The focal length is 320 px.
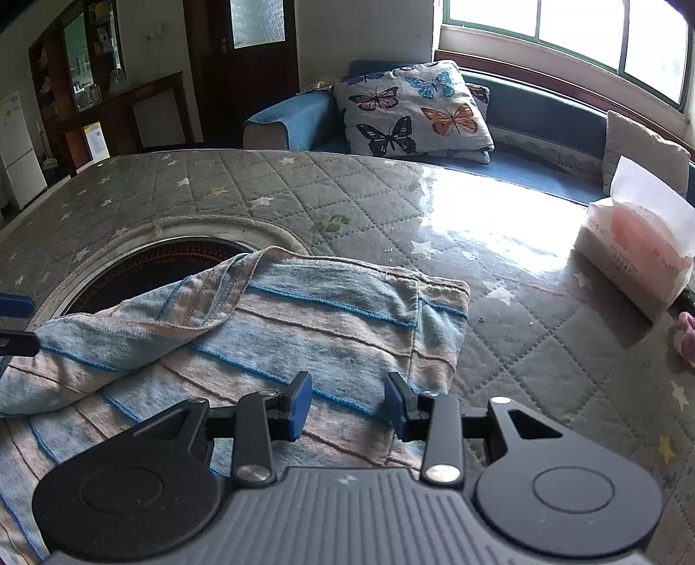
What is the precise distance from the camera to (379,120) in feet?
3.80

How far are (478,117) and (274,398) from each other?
4.728 feet

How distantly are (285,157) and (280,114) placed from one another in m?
0.84

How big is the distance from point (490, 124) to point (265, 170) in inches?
55.44

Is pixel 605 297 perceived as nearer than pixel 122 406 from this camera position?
No

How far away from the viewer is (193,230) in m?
0.30

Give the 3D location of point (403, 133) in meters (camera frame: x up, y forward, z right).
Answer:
(0.667, 1.152, 0.228)

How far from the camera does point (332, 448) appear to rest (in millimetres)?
149

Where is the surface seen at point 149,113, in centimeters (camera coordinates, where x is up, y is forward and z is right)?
(155.0, 196.1, -162.8)

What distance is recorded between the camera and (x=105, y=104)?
136.9 centimetres

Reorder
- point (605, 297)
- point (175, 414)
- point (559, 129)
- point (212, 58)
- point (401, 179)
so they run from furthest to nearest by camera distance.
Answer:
point (212, 58) → point (559, 129) → point (401, 179) → point (605, 297) → point (175, 414)

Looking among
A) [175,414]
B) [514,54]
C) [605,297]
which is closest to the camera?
[175,414]

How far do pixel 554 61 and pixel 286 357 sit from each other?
2.44 meters

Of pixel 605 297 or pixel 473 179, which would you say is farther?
pixel 473 179

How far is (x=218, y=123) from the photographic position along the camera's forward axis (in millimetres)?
2074

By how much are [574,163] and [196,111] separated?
2477mm

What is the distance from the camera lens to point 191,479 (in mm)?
49

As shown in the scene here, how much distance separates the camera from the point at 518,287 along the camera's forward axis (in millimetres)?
232

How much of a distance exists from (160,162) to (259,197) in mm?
289

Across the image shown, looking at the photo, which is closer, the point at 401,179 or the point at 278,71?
the point at 401,179

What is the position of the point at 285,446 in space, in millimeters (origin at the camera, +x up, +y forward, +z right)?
(-73, 150, -31)

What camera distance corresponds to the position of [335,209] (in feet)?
1.02

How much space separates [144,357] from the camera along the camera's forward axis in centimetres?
18.4
